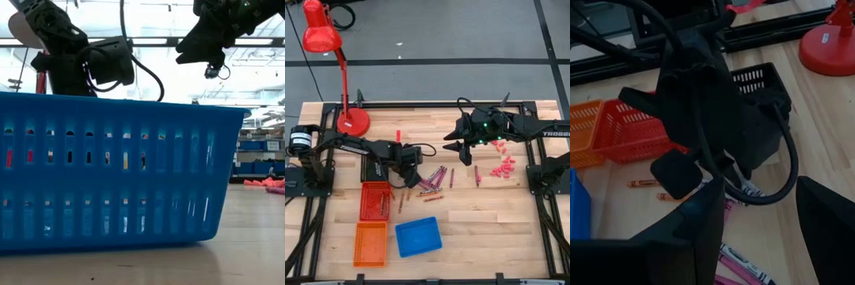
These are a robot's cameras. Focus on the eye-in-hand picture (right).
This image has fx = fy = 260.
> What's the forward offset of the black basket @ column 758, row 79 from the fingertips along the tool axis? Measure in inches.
15.3 in
